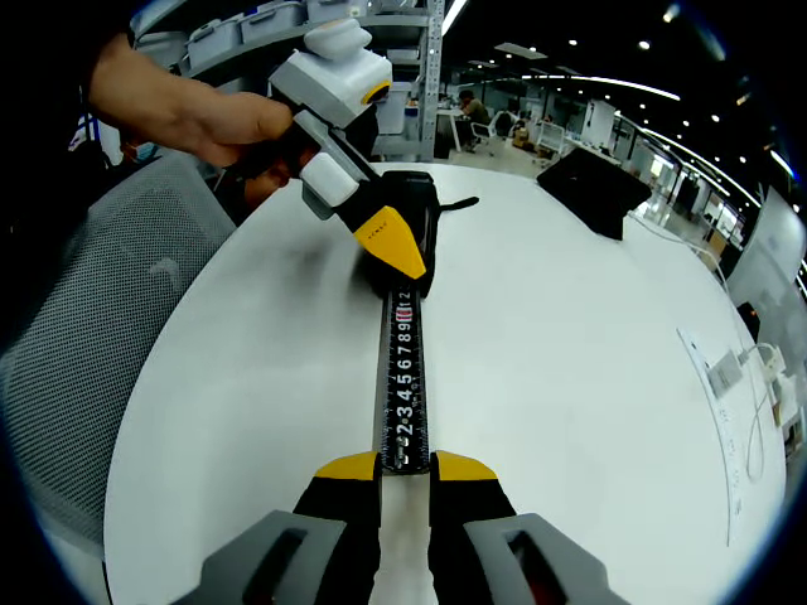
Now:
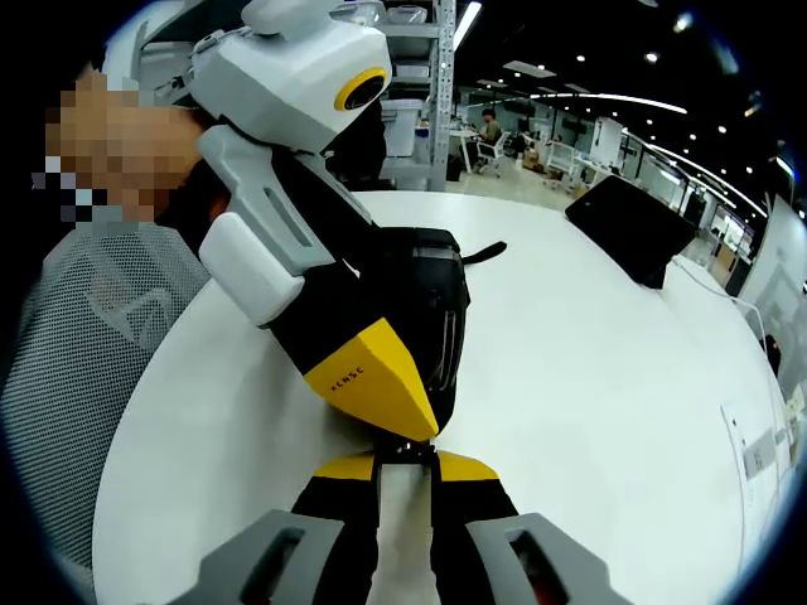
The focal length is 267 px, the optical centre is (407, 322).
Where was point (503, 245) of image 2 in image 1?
[476, 199]
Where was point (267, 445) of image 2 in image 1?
[300, 314]
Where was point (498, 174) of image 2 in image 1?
[492, 153]
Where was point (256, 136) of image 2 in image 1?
[324, 118]
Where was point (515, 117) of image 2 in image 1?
[505, 97]
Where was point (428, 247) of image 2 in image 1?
[415, 178]
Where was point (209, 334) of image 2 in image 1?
[246, 259]
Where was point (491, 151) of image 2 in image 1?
[485, 131]
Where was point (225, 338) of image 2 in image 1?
[260, 259]
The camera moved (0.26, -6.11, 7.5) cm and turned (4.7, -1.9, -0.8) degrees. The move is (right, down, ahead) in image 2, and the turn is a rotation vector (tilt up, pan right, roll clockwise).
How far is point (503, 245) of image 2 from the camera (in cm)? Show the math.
In image 1: (476, 199)
Lens distortion: too large to triangulate
Depth by eye ≈ 29.3 cm
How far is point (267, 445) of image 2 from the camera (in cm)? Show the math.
In image 1: (300, 314)
Lens distortion: too large to triangulate
Depth by eye ≈ 12.6 cm
